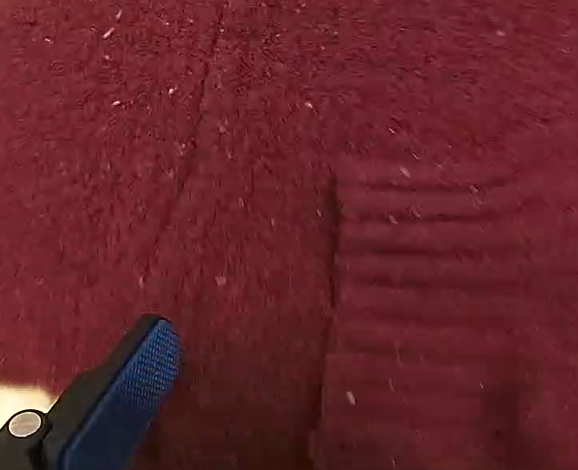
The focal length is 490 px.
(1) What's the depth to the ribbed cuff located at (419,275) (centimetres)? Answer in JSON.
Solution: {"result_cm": 14.8}
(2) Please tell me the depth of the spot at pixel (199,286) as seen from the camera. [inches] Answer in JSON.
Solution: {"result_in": 5.8}
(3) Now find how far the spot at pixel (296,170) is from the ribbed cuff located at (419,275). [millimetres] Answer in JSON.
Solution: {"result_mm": 50}
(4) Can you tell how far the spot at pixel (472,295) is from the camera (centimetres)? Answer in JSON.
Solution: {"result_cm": 14.7}
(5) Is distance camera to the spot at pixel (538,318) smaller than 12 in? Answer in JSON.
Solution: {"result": true}
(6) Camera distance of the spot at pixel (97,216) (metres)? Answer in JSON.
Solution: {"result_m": 0.152}
